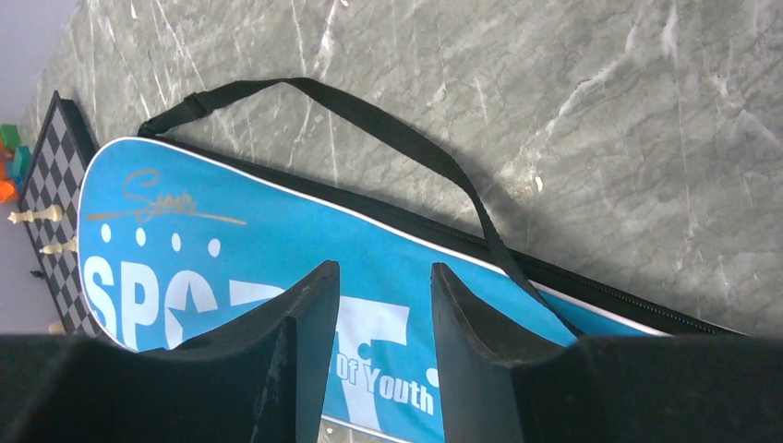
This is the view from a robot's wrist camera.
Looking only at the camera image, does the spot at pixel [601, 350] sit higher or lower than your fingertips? In the camera image, the spot at pixel [601, 350] appears lower than the fingertips.
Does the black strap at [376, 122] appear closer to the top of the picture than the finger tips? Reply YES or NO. YES.
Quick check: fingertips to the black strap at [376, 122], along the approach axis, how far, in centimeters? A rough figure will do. 15 cm or so.
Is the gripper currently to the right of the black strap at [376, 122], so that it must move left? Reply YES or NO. YES
